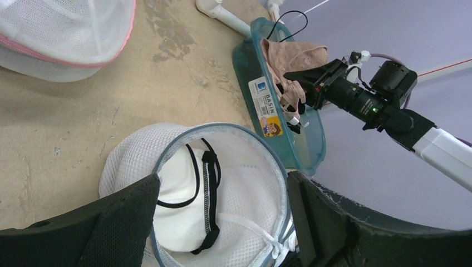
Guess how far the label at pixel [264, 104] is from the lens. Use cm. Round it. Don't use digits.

Fifty centimetres

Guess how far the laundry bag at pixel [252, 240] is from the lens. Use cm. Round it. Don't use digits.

Twenty-six centimetres

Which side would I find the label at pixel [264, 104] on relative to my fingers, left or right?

Right

